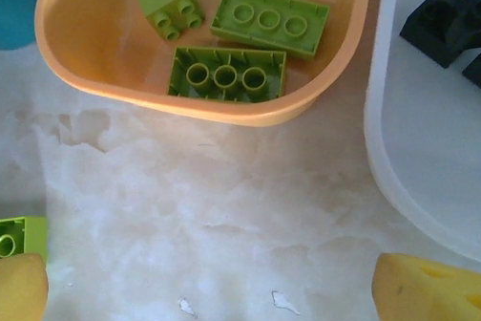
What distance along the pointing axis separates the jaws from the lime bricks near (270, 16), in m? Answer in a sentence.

Ignoring sideways offset, the lime bricks near (270, 16) are ahead of the fingertips along the tool axis by 0.16 m.

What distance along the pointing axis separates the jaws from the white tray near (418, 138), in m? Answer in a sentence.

Ignoring sideways offset, the white tray near (418, 138) is ahead of the fingertips along the tool axis by 0.11 m.

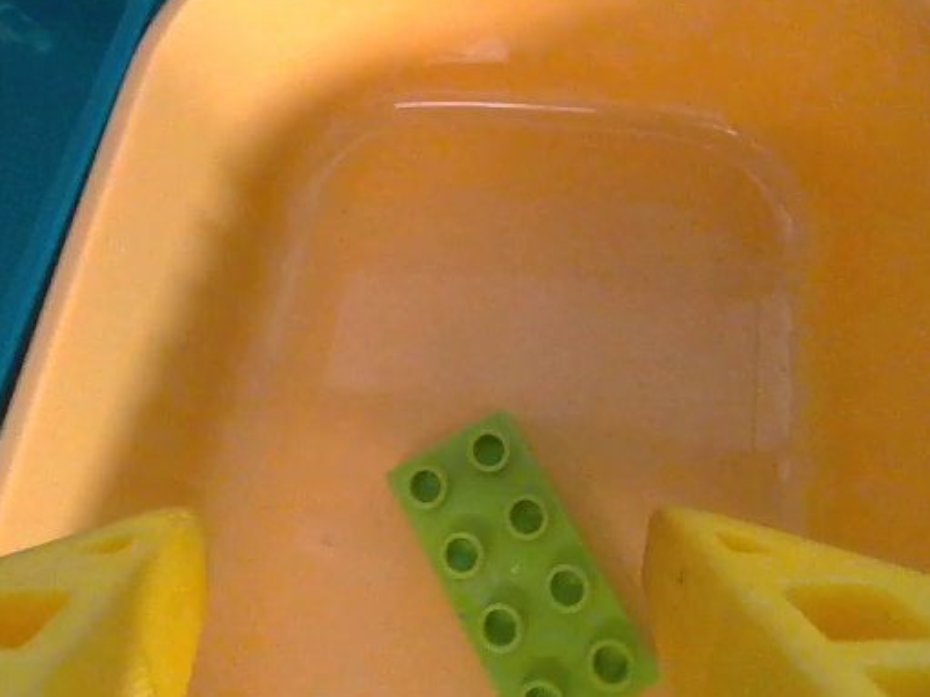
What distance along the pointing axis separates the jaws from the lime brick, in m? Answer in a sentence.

Ignoring sideways offset, the lime brick is ahead of the fingertips along the tool axis by 0.04 m.

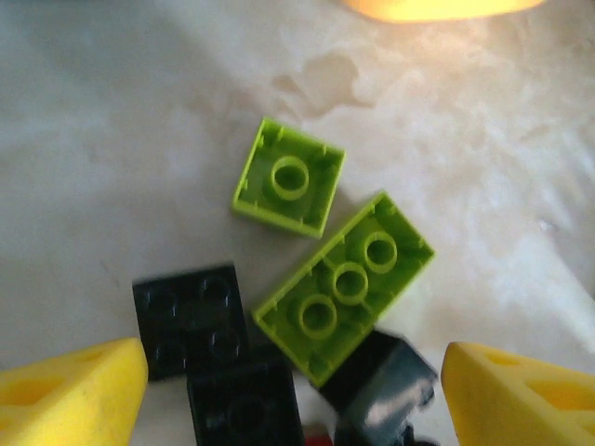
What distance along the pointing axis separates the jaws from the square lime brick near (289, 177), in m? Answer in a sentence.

Ignoring sideways offset, the square lime brick near (289, 177) is ahead of the fingertips along the tool axis by 0.05 m.

